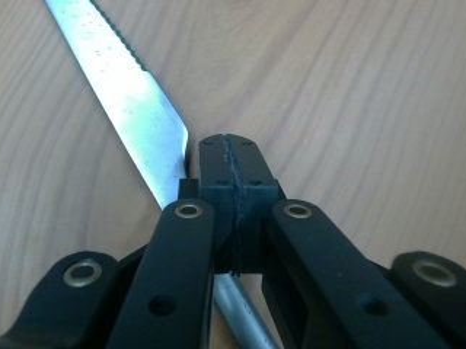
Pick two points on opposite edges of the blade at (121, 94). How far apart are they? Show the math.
Actual size ≈ 2.0 cm
Endpoints: (102, 105), (152, 77)
Size in pixels = √((152 - 102)² + (105 - 77)²) = 57 px
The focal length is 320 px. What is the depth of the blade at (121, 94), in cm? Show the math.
Distance = focal length × actual size / size in pixels = 320 × 2.0 / 57 = 11.2 cm
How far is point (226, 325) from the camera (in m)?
0.099
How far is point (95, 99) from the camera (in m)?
0.114
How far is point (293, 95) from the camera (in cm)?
11.8
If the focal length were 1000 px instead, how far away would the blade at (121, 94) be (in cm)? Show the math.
Distance = focal length × actual size / size in pixels = 1000 × 2.0 / 57 = 35.1 cm
